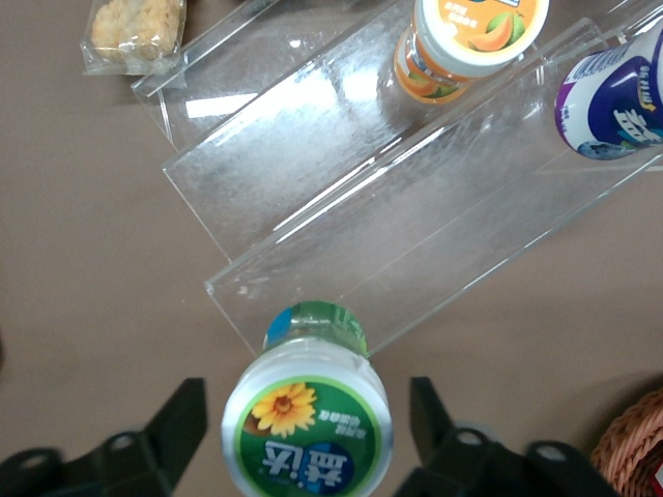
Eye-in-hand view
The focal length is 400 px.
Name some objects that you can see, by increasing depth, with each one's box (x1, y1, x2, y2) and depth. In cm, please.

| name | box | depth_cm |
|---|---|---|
| packaged snack | [221, 301, 393, 497] | 12.1 |
| packaged snack | [555, 21, 663, 160] | 15.5 |
| orange labeled bottle | [394, 0, 549, 104] | 16.9 |
| clear plastic tray | [166, 0, 662, 350] | 26.3 |
| packaged snack | [81, 0, 185, 76] | 28.2 |
| brown wicker basket | [590, 388, 663, 497] | 31.5 |
| clear plastic tray | [133, 0, 381, 149] | 33.1 |

